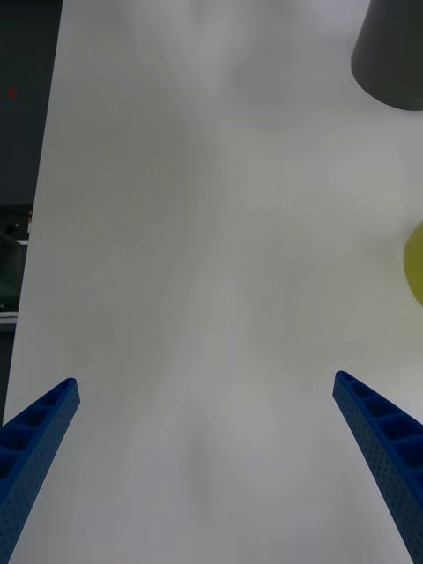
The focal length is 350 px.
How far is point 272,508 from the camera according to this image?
0.30 m

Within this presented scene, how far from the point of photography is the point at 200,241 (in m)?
0.40

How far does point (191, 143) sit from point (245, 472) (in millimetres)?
383

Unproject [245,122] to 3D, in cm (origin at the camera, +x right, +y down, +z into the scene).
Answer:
(5.1, -21.9, 46.6)

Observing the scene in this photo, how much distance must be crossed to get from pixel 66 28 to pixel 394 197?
53.0 centimetres

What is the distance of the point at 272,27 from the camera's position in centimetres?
54.1

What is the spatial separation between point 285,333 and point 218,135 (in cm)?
27.2

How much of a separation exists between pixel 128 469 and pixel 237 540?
0.11m

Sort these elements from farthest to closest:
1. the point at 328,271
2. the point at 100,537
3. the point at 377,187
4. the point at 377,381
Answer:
the point at 377,187 → the point at 328,271 → the point at 377,381 → the point at 100,537

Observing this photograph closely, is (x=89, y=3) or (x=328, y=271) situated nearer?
(x=328, y=271)

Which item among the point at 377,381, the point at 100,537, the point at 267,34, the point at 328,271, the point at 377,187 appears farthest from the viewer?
the point at 267,34

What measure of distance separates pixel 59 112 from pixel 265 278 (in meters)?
0.35

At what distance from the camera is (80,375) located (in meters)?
0.33

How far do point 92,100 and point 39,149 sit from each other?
115.7cm

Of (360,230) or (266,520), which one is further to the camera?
(360,230)

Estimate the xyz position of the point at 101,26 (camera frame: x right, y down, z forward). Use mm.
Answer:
(-160, -390, 517)

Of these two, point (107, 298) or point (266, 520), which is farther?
point (107, 298)

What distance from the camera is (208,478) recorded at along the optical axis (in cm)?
31.0

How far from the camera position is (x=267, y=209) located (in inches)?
16.48

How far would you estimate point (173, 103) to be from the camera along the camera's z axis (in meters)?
0.47

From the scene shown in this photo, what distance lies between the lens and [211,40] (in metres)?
0.52

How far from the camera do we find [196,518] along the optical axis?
0.978ft

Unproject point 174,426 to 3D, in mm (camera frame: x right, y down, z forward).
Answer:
(-32, 132, 323)
